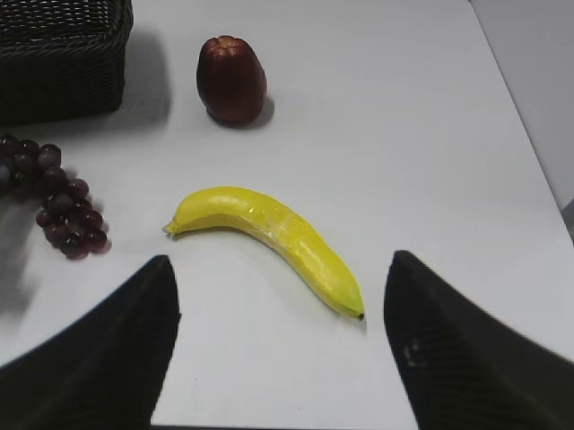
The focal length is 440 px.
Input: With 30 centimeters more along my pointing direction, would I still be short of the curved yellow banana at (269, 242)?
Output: nope
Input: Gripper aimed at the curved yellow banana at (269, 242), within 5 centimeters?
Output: nope
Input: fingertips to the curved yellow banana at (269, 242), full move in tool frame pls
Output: left: 0.9 centimeters, down: 10.6 centimeters and forward: 21.0 centimeters
